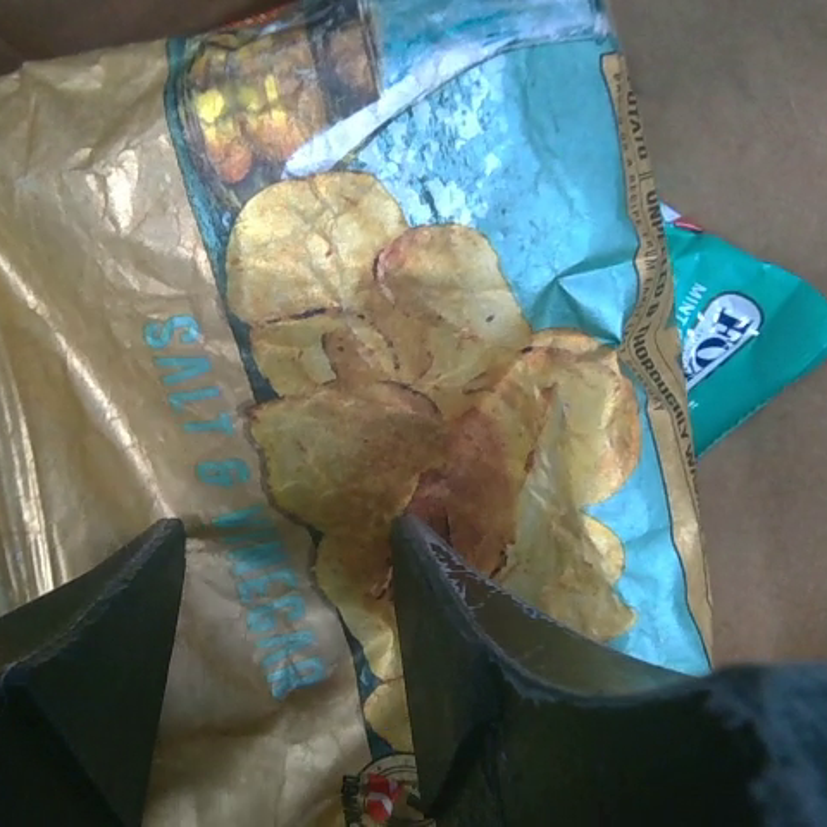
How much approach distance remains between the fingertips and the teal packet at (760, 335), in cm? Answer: Projected onto the approach axis, the distance from the fingertips to the teal packet at (760, 335) comes to 6.4 cm.
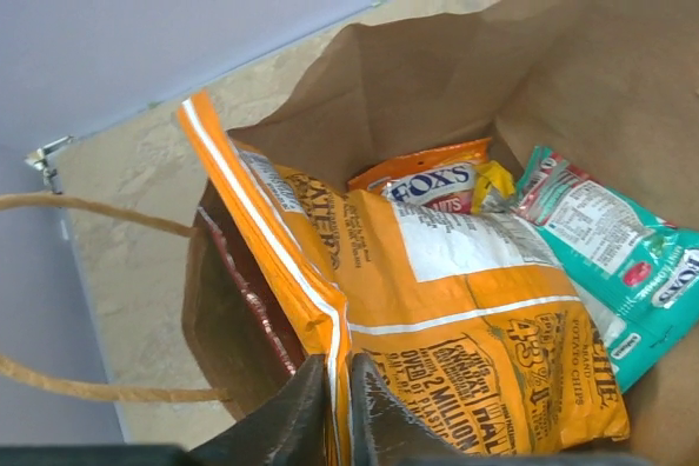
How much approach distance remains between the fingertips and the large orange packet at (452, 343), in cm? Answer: Projected onto the approach axis, the distance from the fingertips to the large orange packet at (452, 343) comes to 4.3 cm.
